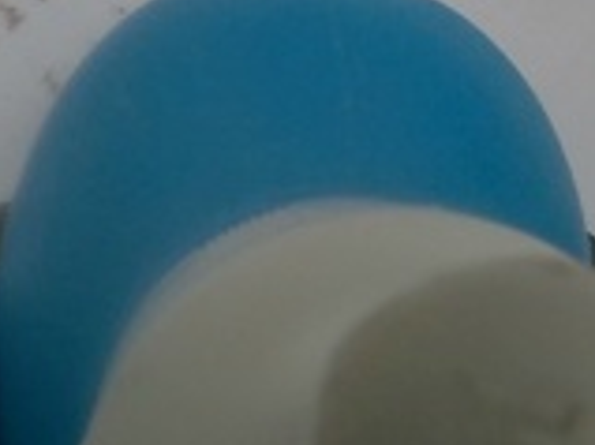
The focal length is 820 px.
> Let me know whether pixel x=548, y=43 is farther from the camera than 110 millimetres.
yes
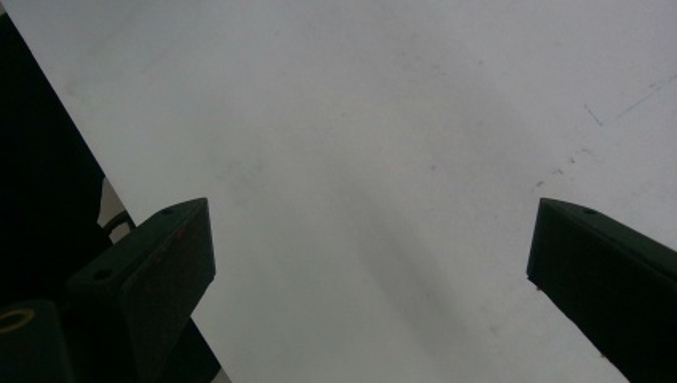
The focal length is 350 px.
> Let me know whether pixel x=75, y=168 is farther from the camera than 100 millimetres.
yes
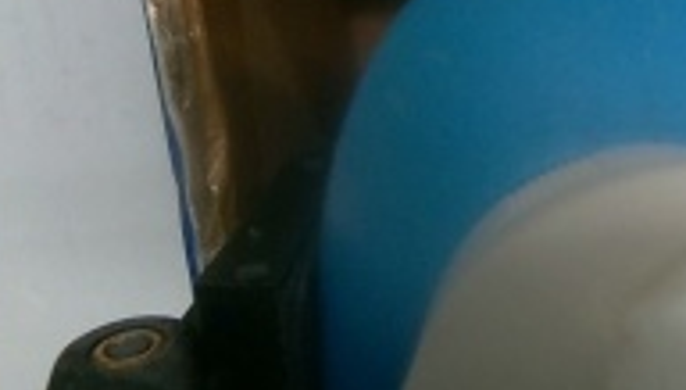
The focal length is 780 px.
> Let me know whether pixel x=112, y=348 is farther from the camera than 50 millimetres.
yes
